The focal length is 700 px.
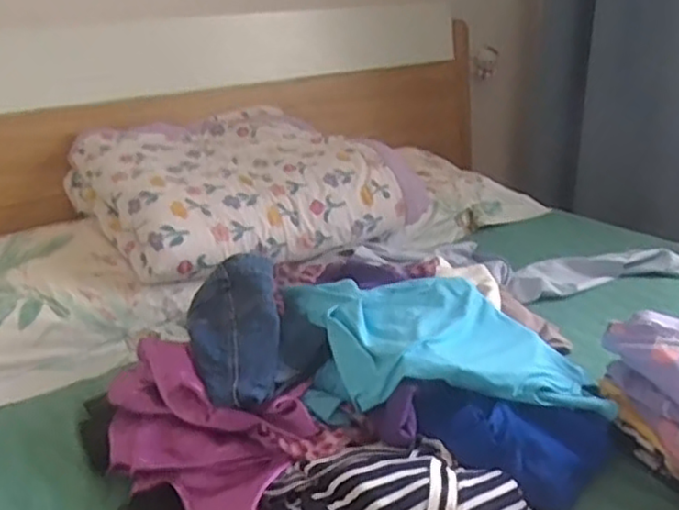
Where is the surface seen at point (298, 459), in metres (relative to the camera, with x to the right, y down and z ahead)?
(-0.042, 0.209, 0.715)

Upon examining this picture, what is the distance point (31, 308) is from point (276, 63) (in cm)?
98.7

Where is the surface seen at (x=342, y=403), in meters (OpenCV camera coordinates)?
(0.004, 0.169, 0.797)

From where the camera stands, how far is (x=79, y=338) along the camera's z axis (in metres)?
1.038

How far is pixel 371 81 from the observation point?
5.904ft

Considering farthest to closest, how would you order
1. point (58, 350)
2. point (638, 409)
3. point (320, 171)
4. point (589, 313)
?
1. point (320, 171)
2. point (589, 313)
3. point (58, 350)
4. point (638, 409)

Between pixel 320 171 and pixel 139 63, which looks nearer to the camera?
pixel 320 171

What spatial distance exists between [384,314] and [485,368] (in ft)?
0.503

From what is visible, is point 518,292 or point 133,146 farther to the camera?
point 133,146

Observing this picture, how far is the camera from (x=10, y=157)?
1.287 metres

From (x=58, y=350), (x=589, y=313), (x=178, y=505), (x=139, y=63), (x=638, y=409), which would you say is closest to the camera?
(x=178, y=505)

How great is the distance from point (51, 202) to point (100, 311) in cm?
38.8

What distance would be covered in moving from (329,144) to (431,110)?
68.4 cm

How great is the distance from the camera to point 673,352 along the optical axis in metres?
0.755

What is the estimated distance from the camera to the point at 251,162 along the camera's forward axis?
1285 mm

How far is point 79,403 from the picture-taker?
93.5 centimetres

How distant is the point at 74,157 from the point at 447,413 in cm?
90.8

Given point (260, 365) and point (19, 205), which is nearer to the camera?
point (260, 365)

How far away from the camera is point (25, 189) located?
4.265 ft

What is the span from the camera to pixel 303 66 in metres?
1.798

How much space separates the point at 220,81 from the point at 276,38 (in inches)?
7.19

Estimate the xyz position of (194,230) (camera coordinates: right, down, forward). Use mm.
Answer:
(-226, -38, 1089)

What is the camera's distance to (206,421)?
30.16 inches
